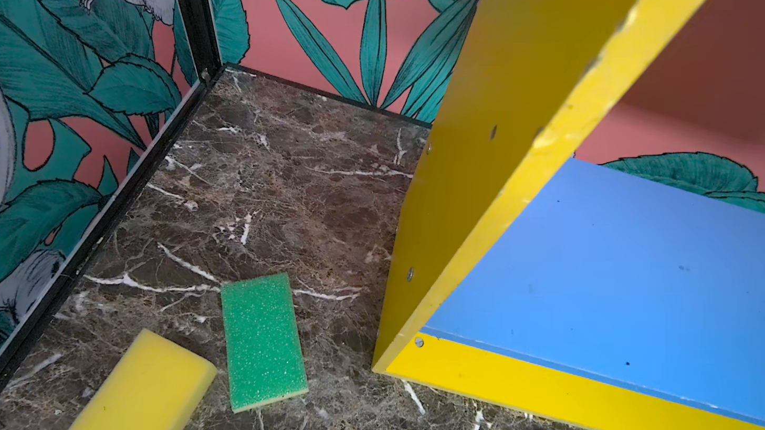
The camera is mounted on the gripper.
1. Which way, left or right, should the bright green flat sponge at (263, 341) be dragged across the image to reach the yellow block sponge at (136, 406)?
left
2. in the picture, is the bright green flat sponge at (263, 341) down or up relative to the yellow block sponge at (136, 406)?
up
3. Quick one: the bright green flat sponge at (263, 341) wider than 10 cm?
no
